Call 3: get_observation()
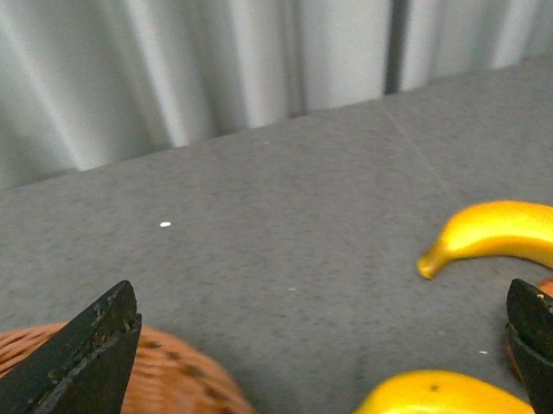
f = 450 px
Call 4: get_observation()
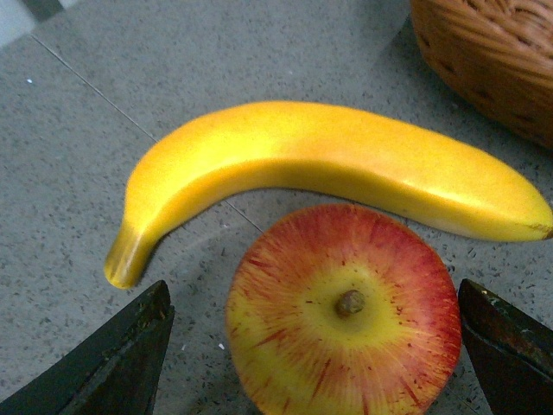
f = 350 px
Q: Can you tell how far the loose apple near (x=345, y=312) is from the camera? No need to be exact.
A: 9 centimeters
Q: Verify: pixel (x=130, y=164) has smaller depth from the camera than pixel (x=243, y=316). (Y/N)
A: N
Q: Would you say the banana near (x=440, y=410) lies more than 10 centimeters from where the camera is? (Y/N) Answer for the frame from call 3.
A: Y
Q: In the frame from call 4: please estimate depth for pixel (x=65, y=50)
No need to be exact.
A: 25 centimeters
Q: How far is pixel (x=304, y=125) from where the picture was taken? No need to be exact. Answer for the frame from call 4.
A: 15 centimeters
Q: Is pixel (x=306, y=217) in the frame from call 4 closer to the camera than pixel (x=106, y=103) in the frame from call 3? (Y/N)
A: Y
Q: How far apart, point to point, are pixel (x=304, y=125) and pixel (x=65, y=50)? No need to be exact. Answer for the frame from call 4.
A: 21 centimeters
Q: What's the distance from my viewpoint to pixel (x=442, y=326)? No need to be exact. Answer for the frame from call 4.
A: 9 centimeters
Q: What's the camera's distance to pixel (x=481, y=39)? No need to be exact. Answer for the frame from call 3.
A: 51 centimeters
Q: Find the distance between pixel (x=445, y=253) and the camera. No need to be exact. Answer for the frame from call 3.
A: 33 centimeters
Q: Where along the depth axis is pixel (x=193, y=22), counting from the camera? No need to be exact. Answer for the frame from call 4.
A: 26 centimeters
